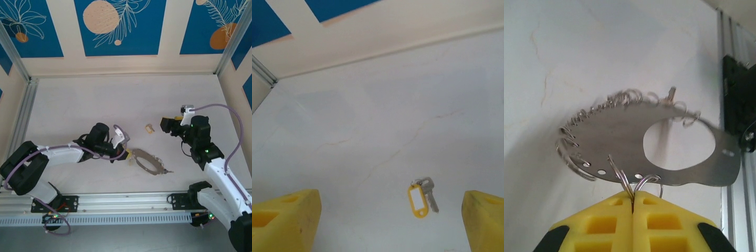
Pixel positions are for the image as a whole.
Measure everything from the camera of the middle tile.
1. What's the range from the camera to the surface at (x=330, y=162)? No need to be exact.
42 centimeters
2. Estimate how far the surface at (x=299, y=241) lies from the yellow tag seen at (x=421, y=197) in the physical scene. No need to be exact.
24 centimeters
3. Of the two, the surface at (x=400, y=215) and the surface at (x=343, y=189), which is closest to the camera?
The surface at (x=400, y=215)
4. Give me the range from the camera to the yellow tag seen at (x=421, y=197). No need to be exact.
29 centimeters
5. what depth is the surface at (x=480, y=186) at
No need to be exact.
27 centimeters
